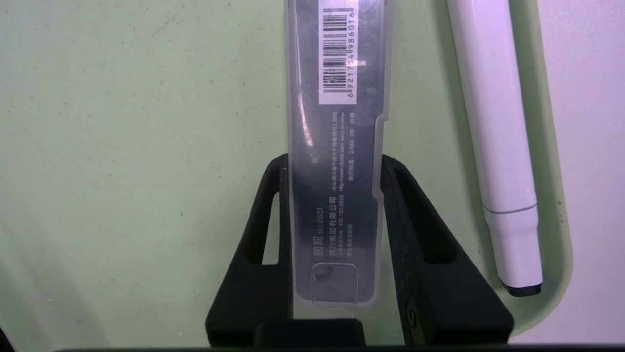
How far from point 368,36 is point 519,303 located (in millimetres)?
123

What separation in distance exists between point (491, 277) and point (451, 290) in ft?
0.251

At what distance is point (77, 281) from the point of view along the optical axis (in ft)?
0.531

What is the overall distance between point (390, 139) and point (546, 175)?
5.8cm

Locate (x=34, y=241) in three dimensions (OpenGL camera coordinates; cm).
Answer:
(-14.0, -3.4, -15.9)

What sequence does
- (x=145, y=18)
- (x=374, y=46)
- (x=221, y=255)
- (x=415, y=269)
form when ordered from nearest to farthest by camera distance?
(x=415, y=269) < (x=374, y=46) < (x=145, y=18) < (x=221, y=255)

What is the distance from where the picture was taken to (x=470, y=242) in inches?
4.99

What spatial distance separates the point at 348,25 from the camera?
98mm

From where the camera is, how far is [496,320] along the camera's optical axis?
6.2 cm

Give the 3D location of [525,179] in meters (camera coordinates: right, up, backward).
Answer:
(0.077, -0.002, -0.111)

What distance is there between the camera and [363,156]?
10.9cm

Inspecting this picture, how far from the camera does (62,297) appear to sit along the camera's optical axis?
0.544 ft

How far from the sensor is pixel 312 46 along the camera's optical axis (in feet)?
0.332

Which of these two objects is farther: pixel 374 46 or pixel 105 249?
pixel 105 249

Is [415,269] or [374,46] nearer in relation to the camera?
[415,269]

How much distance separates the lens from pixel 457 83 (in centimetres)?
11.3

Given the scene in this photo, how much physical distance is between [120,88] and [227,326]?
0.114m

